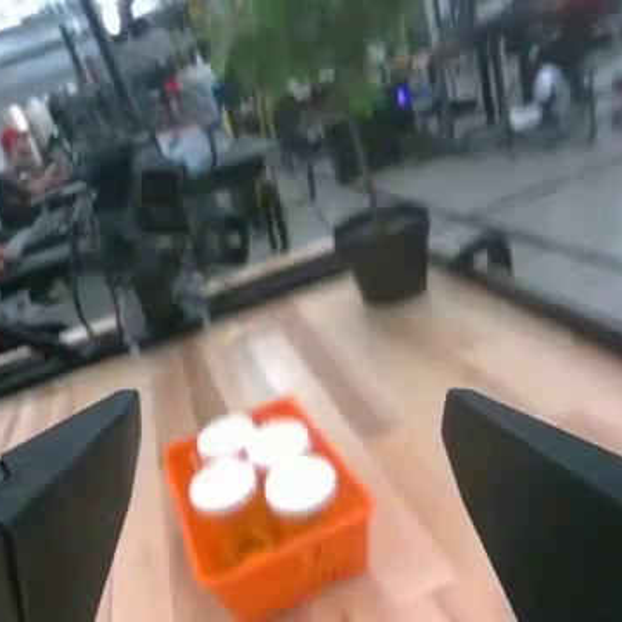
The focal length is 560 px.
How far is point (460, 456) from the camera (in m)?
0.099
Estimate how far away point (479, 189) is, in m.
3.561
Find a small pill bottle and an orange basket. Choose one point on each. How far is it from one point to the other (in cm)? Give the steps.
Small pill bottle: at (225, 495), depth ≈ 36.0 cm
Orange basket: at (282, 576), depth ≈ 32.7 cm
Difference in the image plane ≈ 5.1 cm
Depth difference = 36.0 - 32.7 = 3.3 cm
Distance = √(difference in the image plane² + depth difference²) = √(5.1² + 3.3²) = 6.1 cm
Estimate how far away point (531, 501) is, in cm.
7.9
